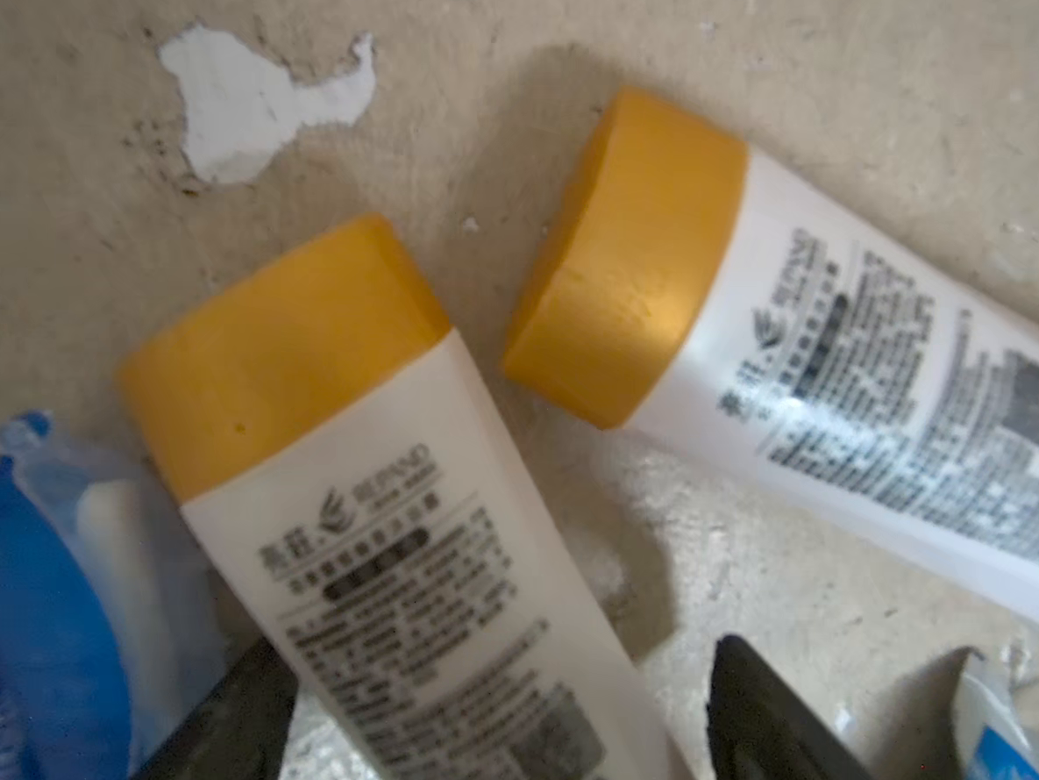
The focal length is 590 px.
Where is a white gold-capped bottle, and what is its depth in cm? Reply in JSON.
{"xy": [391, 492], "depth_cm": 7.4}
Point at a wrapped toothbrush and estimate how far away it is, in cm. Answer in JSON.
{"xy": [46, 547], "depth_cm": 7.7}
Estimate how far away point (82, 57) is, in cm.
8.3
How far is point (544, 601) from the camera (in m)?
0.080
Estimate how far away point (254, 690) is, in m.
0.083
